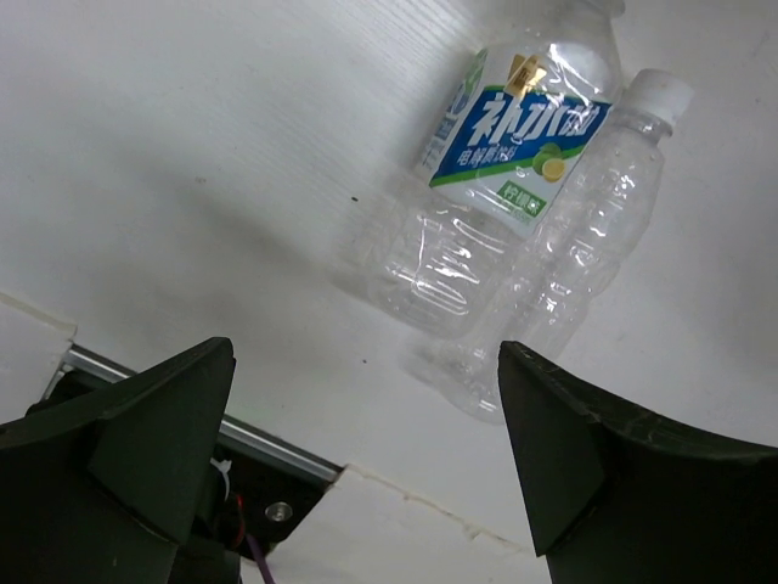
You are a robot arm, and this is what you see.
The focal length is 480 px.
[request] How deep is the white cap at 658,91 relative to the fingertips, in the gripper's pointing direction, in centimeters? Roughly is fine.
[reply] 14
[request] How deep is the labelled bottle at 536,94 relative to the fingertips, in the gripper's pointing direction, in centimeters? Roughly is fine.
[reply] 12
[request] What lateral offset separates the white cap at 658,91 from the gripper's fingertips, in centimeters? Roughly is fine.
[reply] 14 right
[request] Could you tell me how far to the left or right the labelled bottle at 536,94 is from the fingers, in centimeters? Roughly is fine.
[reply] 7 right
